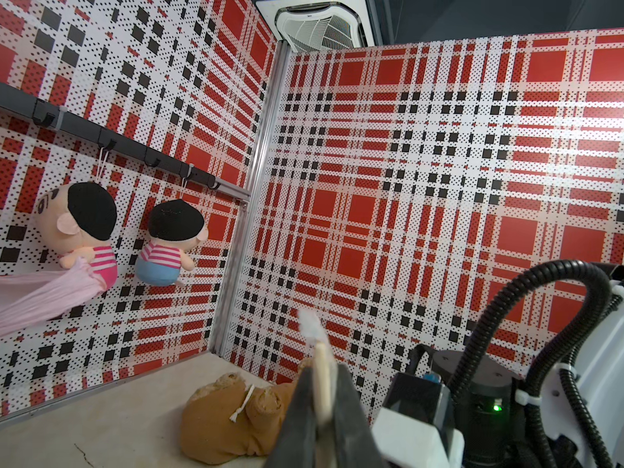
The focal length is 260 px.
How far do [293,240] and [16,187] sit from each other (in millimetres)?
553

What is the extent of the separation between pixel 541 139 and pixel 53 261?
100.5cm

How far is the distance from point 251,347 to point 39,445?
466 mm

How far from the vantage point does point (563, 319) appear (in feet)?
1.721

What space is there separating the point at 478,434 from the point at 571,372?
0.146m

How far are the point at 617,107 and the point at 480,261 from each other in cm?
40.6

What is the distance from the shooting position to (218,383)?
1.519 ft

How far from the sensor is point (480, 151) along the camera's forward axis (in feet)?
2.033

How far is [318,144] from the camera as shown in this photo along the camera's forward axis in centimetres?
79.8

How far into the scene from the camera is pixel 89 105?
466 mm

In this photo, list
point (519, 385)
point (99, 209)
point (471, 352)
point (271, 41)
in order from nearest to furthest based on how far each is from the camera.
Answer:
point (471, 352), point (519, 385), point (99, 209), point (271, 41)

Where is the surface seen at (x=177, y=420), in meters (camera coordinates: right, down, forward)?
(-0.247, 0.321, 0.498)

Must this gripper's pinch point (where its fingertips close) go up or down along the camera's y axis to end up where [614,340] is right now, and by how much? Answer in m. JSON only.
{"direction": "down", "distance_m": 0.051}

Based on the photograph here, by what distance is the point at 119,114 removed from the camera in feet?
1.664

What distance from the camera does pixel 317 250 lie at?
30.04 inches

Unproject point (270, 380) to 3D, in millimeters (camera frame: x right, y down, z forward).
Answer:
(-118, 400, 777)

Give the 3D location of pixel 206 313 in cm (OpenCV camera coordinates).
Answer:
(-31.5, 22.4, 80.8)

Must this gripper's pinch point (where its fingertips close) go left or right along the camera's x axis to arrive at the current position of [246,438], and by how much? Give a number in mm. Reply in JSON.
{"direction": "left", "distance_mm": 107}

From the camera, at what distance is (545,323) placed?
0.535 meters

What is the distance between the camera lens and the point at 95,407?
492mm

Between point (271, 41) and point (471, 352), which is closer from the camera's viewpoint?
point (471, 352)

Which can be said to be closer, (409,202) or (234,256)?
(409,202)

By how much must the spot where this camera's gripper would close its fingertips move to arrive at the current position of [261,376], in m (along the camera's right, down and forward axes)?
(-0.152, 0.345, 0.694)

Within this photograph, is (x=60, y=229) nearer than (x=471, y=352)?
No

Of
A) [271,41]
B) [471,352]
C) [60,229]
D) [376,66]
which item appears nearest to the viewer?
[471,352]

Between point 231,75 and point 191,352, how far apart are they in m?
0.738

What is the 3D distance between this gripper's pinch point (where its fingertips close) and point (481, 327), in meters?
0.115
